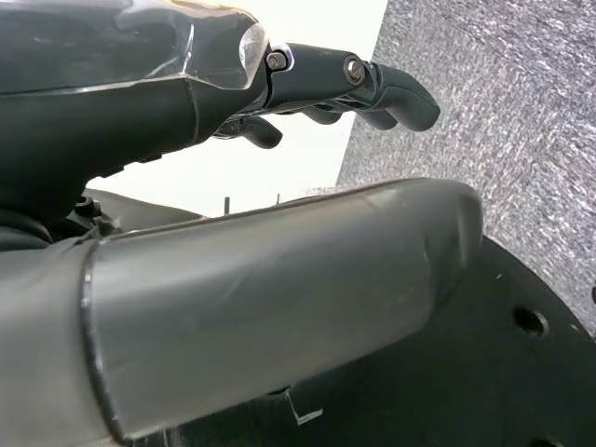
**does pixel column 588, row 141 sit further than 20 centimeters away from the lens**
yes

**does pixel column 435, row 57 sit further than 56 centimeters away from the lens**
yes

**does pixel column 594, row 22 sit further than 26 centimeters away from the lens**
yes

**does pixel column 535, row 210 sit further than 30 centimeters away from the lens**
yes

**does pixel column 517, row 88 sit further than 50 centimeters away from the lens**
yes

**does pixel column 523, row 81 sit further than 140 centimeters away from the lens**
no

